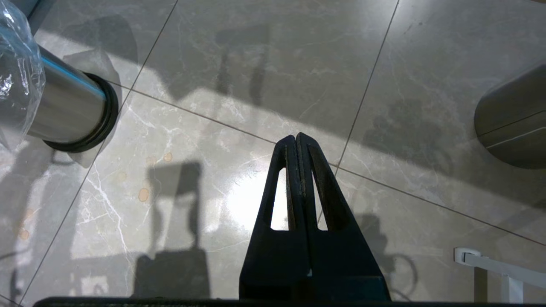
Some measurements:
Looking at pixel (391, 97) and pixel (45, 26), the camera sits closer to pixel (391, 97).
From the lens, pixel (408, 163) is about 635 millimetres away.
As far as I can tell, pixel (395, 155) is 642 millimetres from the camera.
